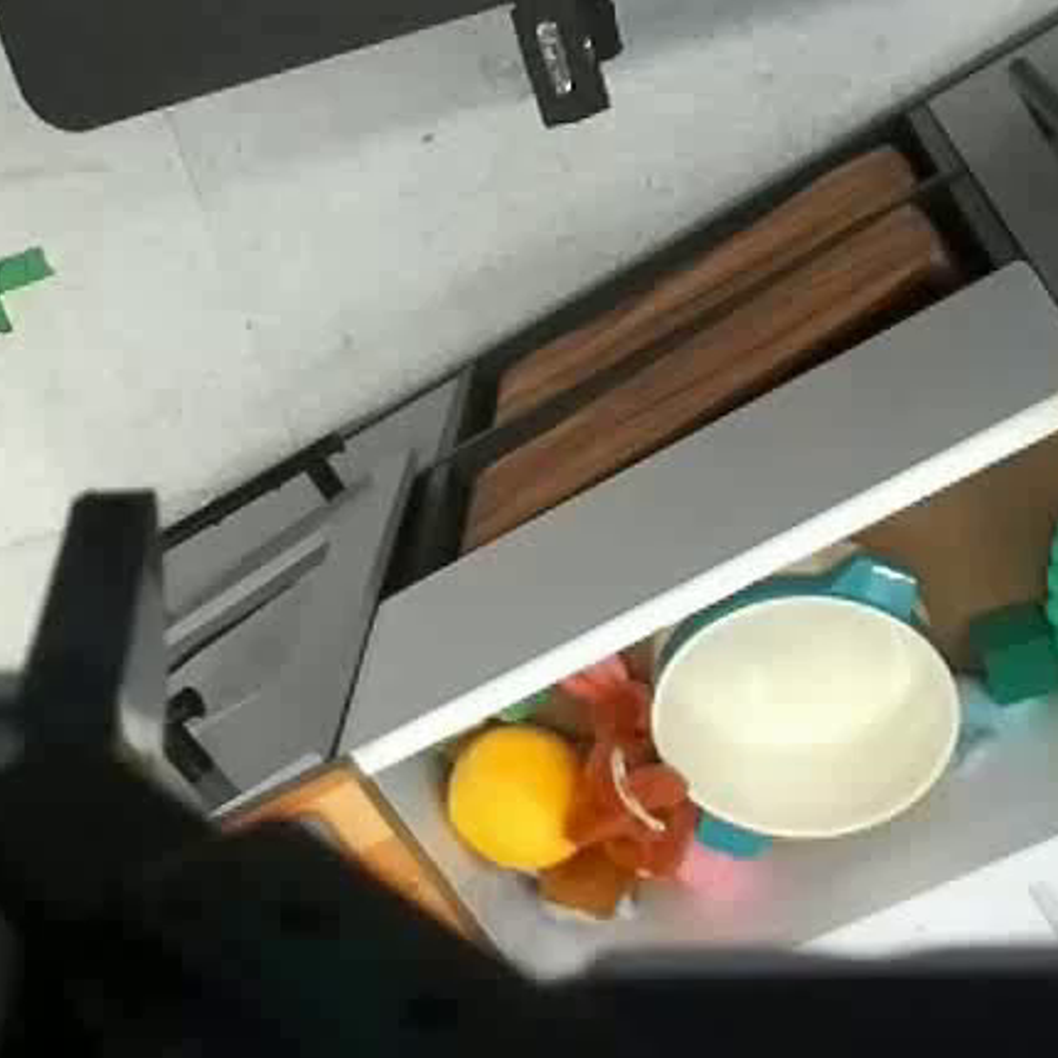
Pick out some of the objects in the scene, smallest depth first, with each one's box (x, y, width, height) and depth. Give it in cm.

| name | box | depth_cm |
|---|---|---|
| orange plush toy | [566, 654, 133, 224] | 79.3 |
| white bowl | [652, 595, 308, 244] | 80.0 |

